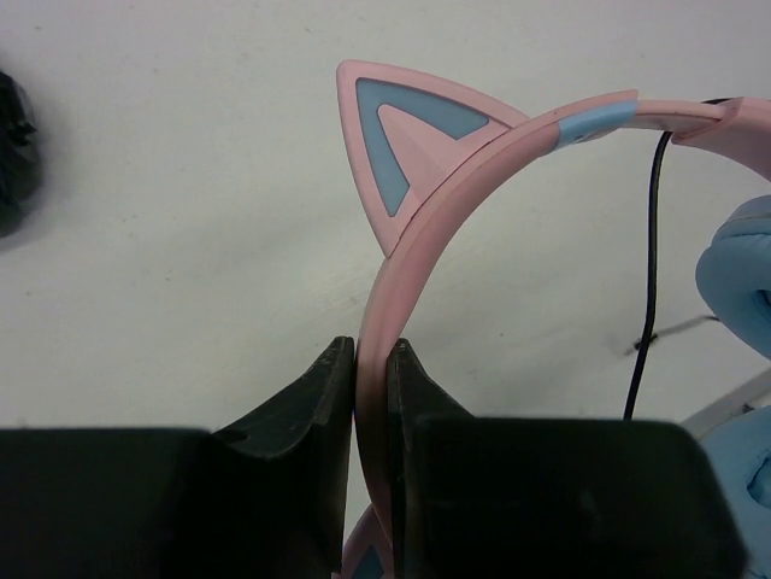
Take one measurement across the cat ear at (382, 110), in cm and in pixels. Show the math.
True span ≈ 3.9 cm
Endpoints: (339, 66), (447, 176)
Span in the image = √((447 - 339)² + (176 - 66)²) = 154 px
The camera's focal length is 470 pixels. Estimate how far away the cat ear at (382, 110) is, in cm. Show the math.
Depth = focal length · true span / span in the image = 470 · 3.9 / 154 = 11.9 cm
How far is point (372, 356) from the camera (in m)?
0.121
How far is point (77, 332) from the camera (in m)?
0.349
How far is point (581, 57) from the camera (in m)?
0.428
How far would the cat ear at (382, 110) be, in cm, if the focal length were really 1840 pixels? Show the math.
Depth = focal length · true span / span in the image = 1840 · 3.9 / 154 = 46.6 cm
